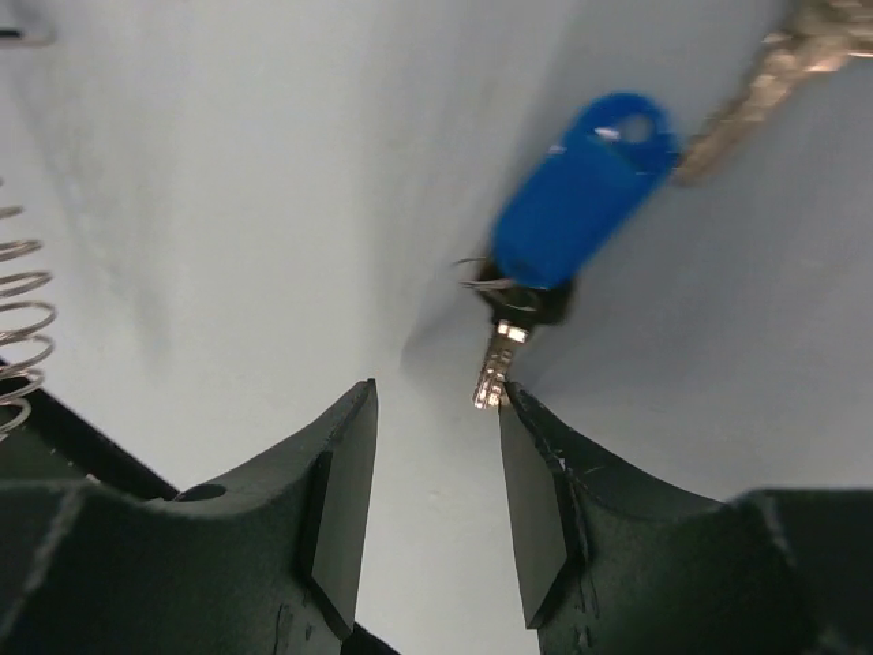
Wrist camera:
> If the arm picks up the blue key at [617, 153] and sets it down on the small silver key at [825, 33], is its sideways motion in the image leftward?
no
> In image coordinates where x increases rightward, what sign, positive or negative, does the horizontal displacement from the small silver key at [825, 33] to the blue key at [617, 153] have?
negative
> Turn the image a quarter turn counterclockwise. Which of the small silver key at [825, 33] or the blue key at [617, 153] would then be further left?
the small silver key
